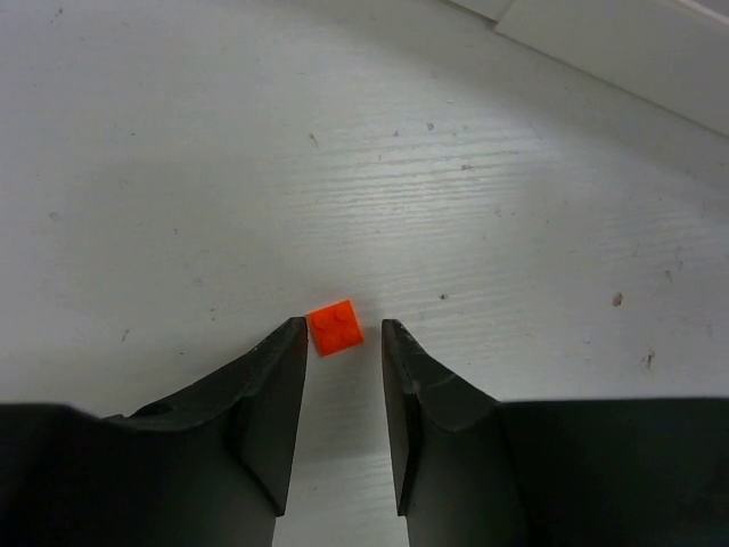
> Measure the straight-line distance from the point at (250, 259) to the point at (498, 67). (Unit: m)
0.117
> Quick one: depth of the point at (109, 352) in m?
0.147
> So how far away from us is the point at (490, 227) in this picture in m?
0.166
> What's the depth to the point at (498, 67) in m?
0.168
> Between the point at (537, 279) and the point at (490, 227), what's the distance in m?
0.027
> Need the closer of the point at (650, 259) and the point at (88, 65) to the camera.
point at (88, 65)
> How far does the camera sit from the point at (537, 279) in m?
0.169
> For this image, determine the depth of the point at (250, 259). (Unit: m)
0.154
